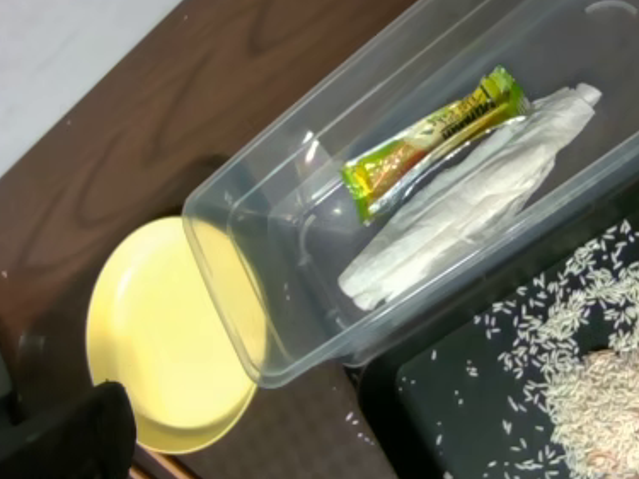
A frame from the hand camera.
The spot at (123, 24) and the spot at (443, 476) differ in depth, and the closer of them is the spot at (443, 476).
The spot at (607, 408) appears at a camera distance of 308 millimeters.
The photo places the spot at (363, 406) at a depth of 385 millimeters.
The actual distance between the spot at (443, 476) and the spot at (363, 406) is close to 70 millimeters.
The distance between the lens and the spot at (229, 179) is 354 millimeters.
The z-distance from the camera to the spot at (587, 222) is 323 millimeters.
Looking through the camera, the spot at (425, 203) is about 359 millimeters away.
